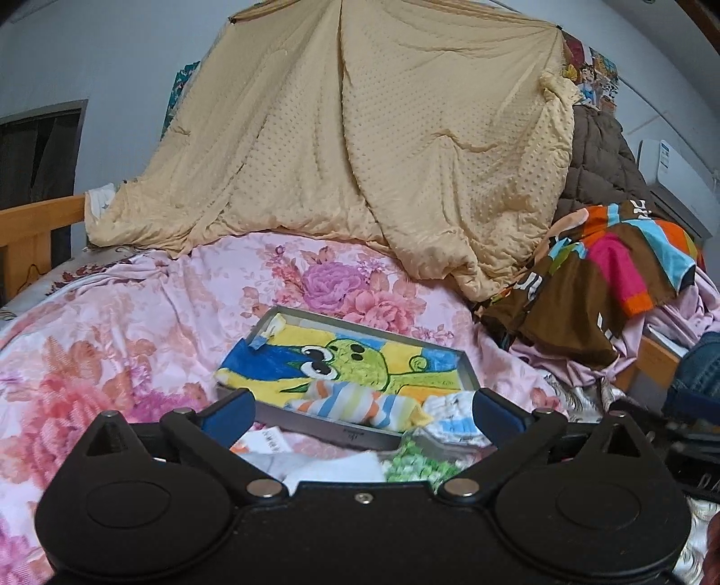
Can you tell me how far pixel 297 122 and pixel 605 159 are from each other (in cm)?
80.7

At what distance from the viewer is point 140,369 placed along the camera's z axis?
324mm

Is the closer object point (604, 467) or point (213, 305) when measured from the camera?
point (604, 467)

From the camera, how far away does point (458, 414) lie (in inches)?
15.06

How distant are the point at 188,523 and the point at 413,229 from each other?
28.26 inches

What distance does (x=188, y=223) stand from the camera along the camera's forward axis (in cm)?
65.7

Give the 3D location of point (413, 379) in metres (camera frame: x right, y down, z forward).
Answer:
(0.079, 0.109, 0.525)

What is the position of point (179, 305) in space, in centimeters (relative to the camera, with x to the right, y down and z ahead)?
(-29.0, -0.8, 47.3)

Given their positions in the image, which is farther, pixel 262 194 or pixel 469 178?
pixel 469 178

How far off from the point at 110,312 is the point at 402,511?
1.456ft

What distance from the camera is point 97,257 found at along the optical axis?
1.592ft

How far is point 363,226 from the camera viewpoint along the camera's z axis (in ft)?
2.38

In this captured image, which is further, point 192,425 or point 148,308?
point 148,308

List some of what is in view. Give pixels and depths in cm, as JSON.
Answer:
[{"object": "grey metal tray", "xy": [468, 367], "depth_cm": 54.7}, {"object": "tan blanket", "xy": [360, 149], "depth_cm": 81.4}]

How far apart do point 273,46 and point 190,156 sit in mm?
474

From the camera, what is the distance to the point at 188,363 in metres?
0.40

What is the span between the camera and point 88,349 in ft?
0.93

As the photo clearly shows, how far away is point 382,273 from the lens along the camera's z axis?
27.40 inches
